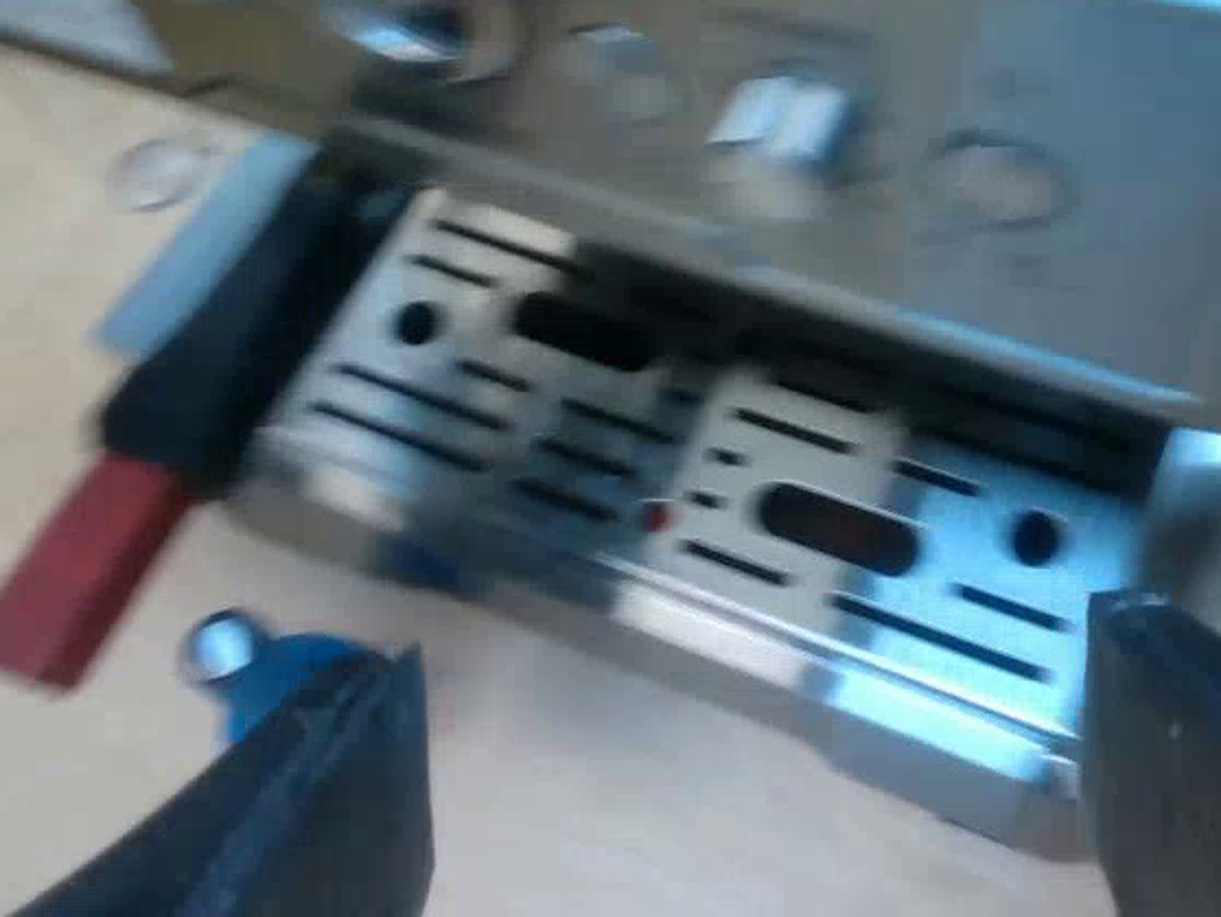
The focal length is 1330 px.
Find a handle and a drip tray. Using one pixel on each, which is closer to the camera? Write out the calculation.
Handle: pixel (71, 587), depth ~ 26.8 cm
Drip tray: pixel (858, 550), depth ~ 40.8 cm
Compare the depths: 26.8 < 40.8
Closer: handle
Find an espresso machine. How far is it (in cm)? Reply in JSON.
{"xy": [871, 226], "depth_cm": 21.9}
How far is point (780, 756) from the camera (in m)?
0.430
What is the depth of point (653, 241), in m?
0.250
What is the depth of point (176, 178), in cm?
57.7
